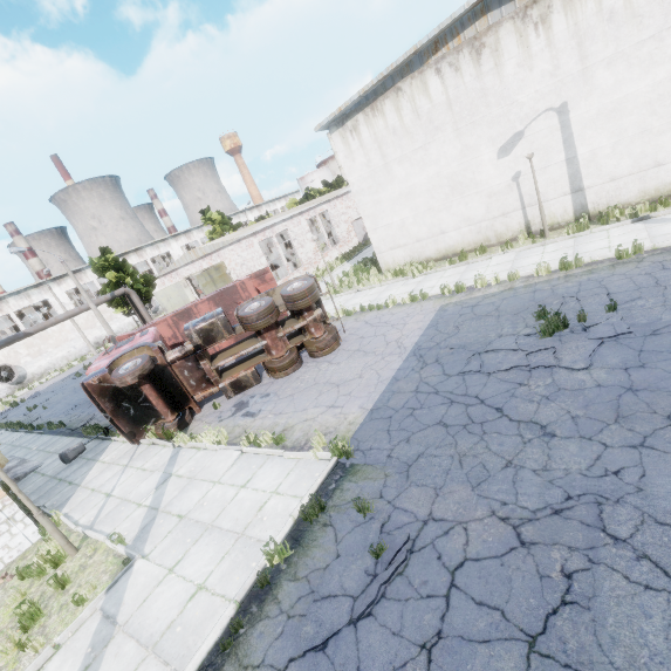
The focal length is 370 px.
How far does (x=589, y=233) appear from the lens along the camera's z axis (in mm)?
13759

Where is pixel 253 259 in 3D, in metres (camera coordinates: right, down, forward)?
(-5.87, -5.44, 27.04)

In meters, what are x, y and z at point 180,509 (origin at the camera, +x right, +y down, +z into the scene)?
(-3.51, 3.97, 8.47)

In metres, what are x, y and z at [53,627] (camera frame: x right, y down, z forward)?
(-5.14, 5.31, 6.77)

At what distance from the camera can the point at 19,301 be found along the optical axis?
4299 cm

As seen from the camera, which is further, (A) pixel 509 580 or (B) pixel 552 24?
(B) pixel 552 24

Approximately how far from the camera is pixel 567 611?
3888mm

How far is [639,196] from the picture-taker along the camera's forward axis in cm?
1396

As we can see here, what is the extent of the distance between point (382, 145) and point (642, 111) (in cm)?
968

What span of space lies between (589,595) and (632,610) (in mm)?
367

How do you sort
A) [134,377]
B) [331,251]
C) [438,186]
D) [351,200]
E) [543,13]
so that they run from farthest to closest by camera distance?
[351,200] → [331,251] → [438,186] → [543,13] → [134,377]

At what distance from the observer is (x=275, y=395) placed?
39.9 feet

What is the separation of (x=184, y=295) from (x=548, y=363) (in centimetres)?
3019

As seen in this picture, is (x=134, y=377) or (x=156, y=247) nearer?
(x=134, y=377)

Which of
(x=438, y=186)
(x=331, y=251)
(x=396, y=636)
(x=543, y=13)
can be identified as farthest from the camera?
(x=331, y=251)

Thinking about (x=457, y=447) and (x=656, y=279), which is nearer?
(x=457, y=447)

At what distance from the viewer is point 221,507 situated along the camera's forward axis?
7940 millimetres

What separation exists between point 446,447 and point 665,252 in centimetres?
882

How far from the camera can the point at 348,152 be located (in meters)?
18.7

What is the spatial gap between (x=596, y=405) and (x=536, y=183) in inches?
454

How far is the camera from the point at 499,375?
8168mm

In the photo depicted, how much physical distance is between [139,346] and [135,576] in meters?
7.66

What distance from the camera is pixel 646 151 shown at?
43.6 ft
